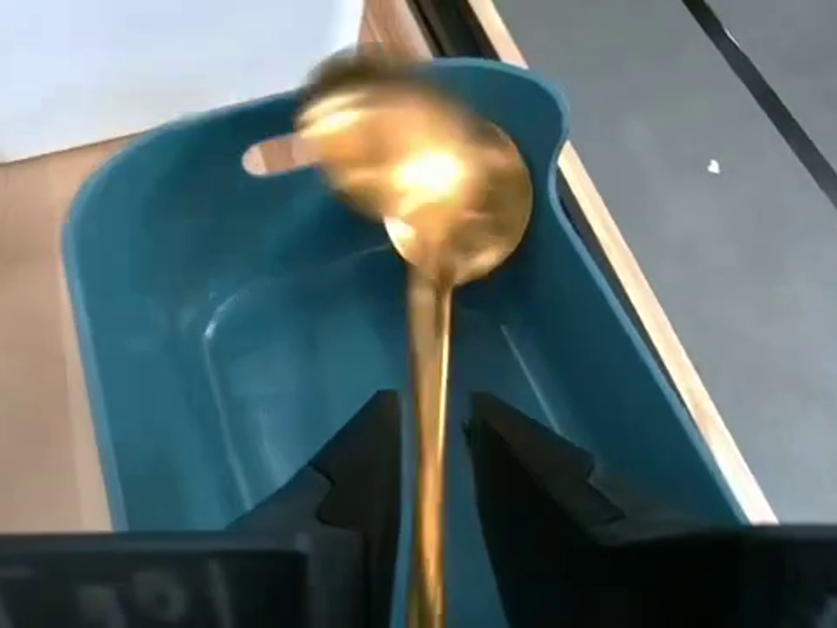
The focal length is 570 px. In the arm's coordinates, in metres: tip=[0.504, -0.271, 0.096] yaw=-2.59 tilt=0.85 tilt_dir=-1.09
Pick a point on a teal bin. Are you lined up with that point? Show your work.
Teal bin: pixel (168, 349)
Where the gripper would land if lowered straight down: (395, 494)
Error right in the image ≈ -0.072 m
Error up in the image ≈ 0.035 m
Image right, in the arm's axes = (cos(yaw), sin(yaw)) = (cos(-2.59), sin(-2.59)) = (-0.852, -0.524)
Image up, in the arm's axes = (-sin(yaw), cos(yaw)) = (0.524, -0.852)
Move = error right * image right + error up * image up = -0.072 * (-0.852, -0.524) + 0.035 * (0.524, -0.852) = (0.080, 0.008) m
Target = tip + move = (0.504, -0.271) + (0.080, 0.008) = (0.584, -0.263) m
Distance to move = sqrt(0.080^2 + 0.008^2) = 0.080 m
Lined up (within 0.02 m)? 0.080 >= 0.02, so no
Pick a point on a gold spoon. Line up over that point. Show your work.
Gold spoon: pixel (419, 175)
Where the gripper would land if lowered straight down: (395, 494)
Error right in the image ≈ -0.001 m
Error up in the image ≈ 0.069 m
Image right, in the arm's axes = (cos(yaw), sin(yaw)) = (cos(-2.59), sin(-2.59)) = (-0.852, -0.524)
Image up, in the arm's axes = (-sin(yaw), cos(yaw)) = (0.524, -0.852)
Move = error right * image right + error up * image up = -0.001 * (-0.852, -0.524) + 0.069 * (0.524, -0.852) = (0.037, -0.058) m
Target = tip + move = (0.504, -0.271) + (0.037, -0.058) = (0.541, -0.329) m
Distance to move = sqrt(0.037^2 + (-0.058)^2) = 0.069 m
Lined up before moving (within 0.02 m)? 0.069 >= 0.02, so no
